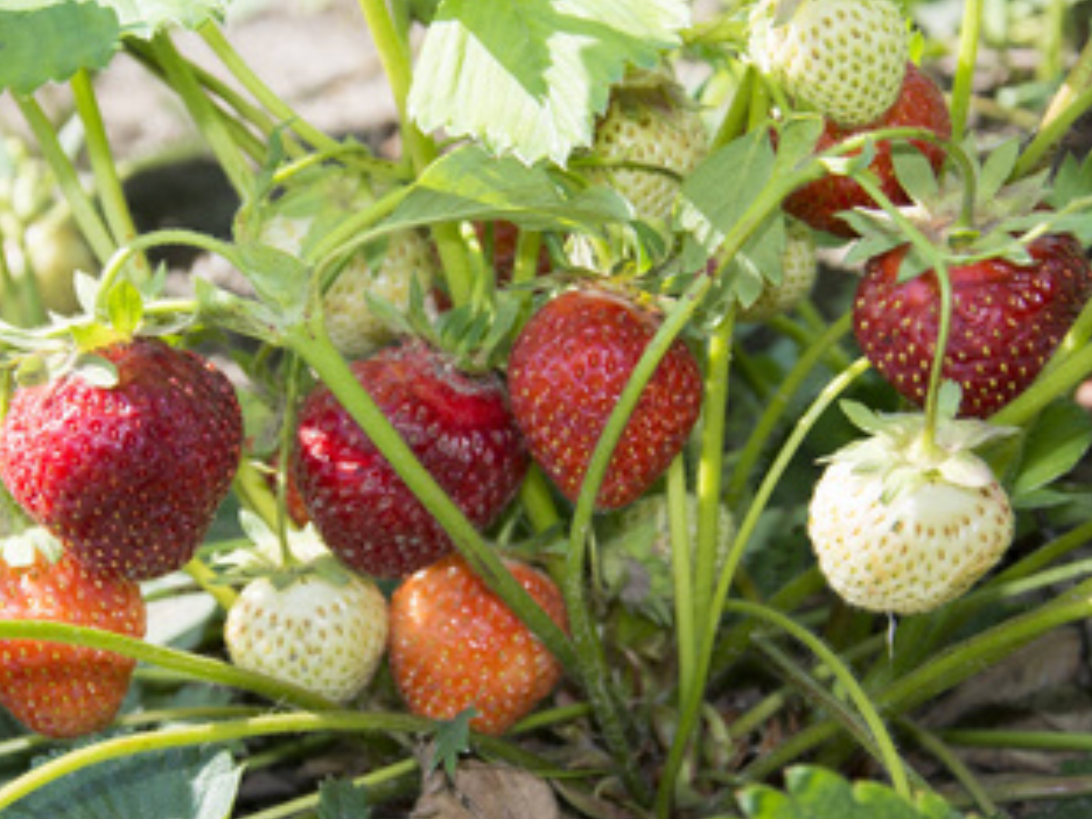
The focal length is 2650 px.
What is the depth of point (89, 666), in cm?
41.0
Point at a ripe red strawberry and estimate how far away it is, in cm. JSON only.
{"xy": [981, 320], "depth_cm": 36.6}
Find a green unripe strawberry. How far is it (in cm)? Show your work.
Position in the image: (309, 628)
Endpoints: (225, 621), (386, 635)
Apparent span = √((386 - 225)² + (635 - 621)²) = 162 px
Physical span ≈ 2.4 cm
Depth = focal length × physical span / apparent span = 2650 × 2.4 / 162 = 39.3 cm
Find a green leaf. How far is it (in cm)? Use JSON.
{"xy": [540, 54], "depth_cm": 35.1}
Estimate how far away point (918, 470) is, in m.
0.35
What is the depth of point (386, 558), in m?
0.40
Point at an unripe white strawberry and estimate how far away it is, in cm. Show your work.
Position in the image: (908, 516)
Endpoints: (827, 582), (995, 432)
Apparent span = √((995 - 827)² + (582 - 432)²) = 225 px
Physical span ≈ 3.0 cm
Depth = focal length × physical span / apparent span = 2650 × 3.0 / 225 = 35.3 cm
